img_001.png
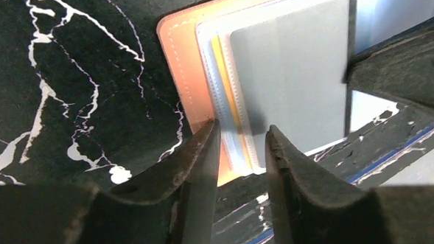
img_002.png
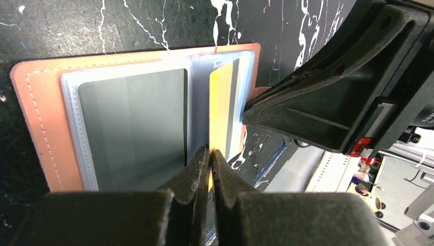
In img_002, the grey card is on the left.
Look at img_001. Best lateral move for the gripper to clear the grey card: left.
